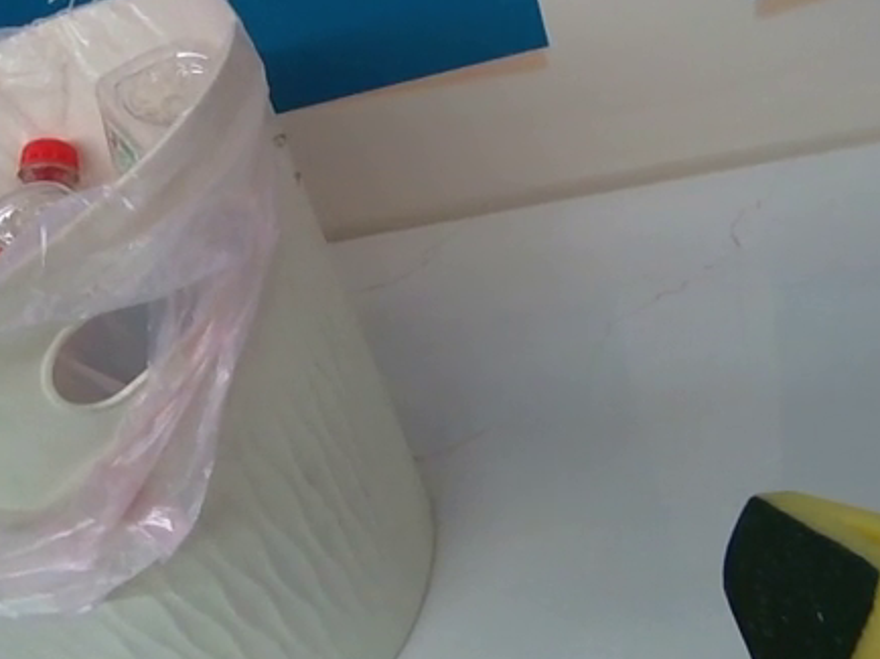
If I wanted my jaws lined up with the bottle at <49, 161>, how far would I slide sideways? In meters, please.
Left 0.153m.
Along the direction of approach, how far does the bottle at <49, 161> lie ahead of the tips? In meters, please.
0.330m.
